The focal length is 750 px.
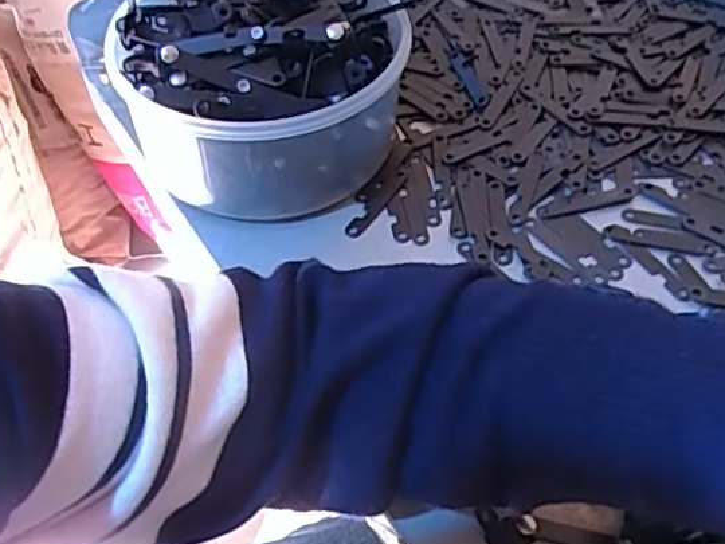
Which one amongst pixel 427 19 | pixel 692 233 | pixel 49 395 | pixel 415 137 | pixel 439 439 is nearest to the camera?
pixel 49 395

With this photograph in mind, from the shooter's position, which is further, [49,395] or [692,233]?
[692,233]

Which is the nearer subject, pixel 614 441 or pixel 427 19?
pixel 614 441

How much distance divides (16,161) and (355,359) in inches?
39.83

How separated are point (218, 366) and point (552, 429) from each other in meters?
0.100

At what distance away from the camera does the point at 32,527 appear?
22.7cm

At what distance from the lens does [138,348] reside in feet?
0.713

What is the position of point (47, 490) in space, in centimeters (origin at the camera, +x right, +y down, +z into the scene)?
(-9.0, 6.3, 21.2)

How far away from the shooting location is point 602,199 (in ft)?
1.281

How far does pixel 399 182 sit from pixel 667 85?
17.1 cm

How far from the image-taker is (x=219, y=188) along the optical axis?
367 millimetres

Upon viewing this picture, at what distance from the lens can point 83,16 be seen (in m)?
0.444

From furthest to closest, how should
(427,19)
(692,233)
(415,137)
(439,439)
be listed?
(427,19), (415,137), (692,233), (439,439)

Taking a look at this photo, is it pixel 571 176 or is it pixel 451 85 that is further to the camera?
pixel 451 85

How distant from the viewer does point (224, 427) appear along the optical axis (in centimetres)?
23.0

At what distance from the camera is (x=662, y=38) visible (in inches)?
18.42

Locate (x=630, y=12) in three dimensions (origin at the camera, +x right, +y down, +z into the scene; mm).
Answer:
(171, -165, 486)

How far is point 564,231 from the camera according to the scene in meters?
0.381

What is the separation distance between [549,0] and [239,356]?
1.226 ft

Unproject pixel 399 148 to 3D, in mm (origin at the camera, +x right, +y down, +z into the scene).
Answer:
(20, -68, 412)

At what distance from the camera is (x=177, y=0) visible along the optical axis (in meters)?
0.375

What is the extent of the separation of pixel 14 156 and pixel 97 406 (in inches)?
39.26

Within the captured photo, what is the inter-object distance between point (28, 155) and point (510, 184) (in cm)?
97.0
